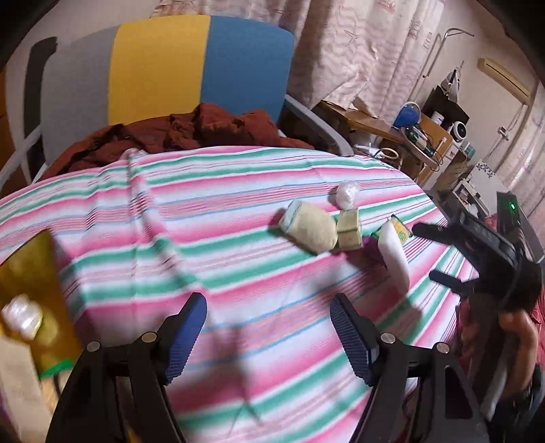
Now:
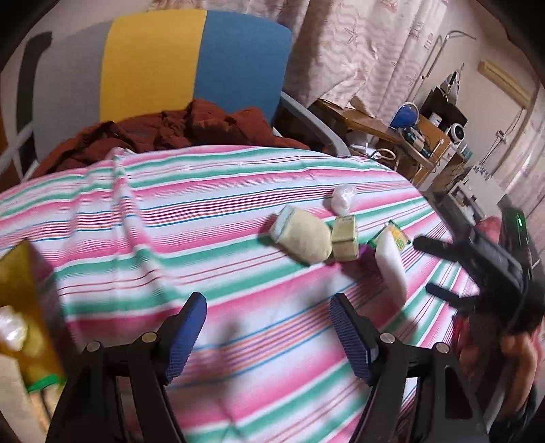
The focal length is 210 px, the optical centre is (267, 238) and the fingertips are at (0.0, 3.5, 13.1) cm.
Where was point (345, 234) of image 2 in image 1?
[349, 225]
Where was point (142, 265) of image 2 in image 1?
[161, 254]
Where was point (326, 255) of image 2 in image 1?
[332, 244]
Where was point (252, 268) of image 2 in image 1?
[264, 256]
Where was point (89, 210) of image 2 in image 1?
[107, 205]
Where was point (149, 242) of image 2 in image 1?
[167, 232]
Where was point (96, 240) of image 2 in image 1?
[116, 231]
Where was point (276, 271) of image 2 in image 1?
[285, 259]
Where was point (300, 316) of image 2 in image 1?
[309, 300]
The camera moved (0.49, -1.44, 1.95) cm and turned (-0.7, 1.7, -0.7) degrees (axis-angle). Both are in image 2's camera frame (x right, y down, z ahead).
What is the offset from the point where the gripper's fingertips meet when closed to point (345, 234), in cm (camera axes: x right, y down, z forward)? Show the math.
Same point in image 1: (349, 225)
Lens distortion: too large to triangulate
Depth by eye ≈ 24.3 cm
Right of the camera ≈ 9.4 cm
Down from the camera ≈ -0.4 cm
From the fingertips = (right, down, depth) − fingertips = (9.4, -0.4, 24.3) − (0.0, 3.5, 13.1) = (9.4, -3.9, 11.2) cm
Would closing now pinch that exact spot? no
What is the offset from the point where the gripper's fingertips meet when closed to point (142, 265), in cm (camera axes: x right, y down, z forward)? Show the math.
Same point in image 1: (161, 254)
Lens distortion: too large to triangulate
Depth by eye ≈ 17.8 cm
Right of the camera ≈ -12.3 cm
Down from the camera ≈ 2.7 cm
From the fingertips = (right, down, depth) − fingertips = (-12.3, 2.7, 17.8) − (0.0, 3.5, 13.1) = (-12.3, -0.8, 4.7) cm
Would closing now pinch that exact spot? no
